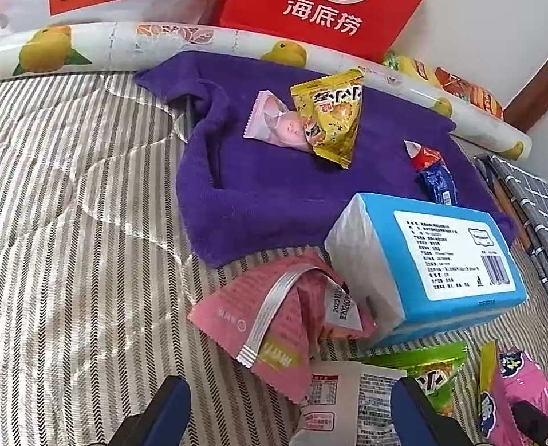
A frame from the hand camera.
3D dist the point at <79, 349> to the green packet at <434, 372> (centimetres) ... 19.9
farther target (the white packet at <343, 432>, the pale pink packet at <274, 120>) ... pale pink packet
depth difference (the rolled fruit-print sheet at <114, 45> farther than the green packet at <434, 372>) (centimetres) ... 11.4
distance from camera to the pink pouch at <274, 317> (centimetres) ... 16.3
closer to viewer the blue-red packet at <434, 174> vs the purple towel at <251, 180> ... purple towel
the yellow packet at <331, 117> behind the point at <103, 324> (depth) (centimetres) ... 10.8
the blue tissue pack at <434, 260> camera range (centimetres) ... 20.4
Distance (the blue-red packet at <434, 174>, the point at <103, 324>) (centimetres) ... 32.9
